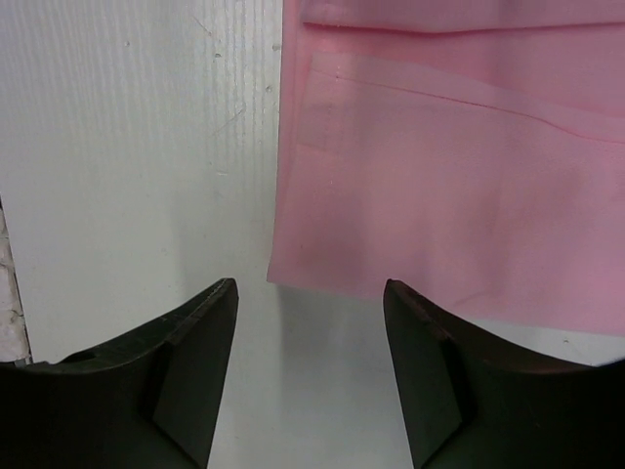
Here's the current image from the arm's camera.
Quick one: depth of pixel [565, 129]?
6.1 in
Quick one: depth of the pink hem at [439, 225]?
6.6 in
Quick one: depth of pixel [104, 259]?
7.8 in
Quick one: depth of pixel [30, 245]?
7.9 in
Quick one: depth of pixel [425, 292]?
7.0 in
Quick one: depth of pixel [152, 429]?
2.9 in
